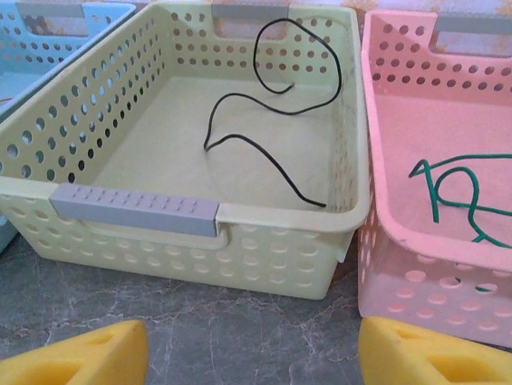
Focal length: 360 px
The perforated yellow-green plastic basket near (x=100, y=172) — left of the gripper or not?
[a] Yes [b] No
[a]
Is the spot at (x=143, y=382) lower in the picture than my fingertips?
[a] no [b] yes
[b]
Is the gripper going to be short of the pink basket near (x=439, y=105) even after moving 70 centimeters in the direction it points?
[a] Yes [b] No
[b]
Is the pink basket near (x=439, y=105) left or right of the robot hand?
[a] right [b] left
[a]
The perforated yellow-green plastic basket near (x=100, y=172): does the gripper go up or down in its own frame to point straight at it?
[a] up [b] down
[b]
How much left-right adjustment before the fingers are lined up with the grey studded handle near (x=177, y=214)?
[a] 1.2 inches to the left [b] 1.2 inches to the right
[a]
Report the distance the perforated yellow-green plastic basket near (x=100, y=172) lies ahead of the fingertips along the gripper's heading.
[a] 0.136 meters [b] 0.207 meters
[b]
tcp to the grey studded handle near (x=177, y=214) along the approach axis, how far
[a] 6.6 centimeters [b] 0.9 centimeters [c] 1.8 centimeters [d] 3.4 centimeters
[a]
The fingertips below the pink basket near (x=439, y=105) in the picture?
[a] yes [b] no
[a]
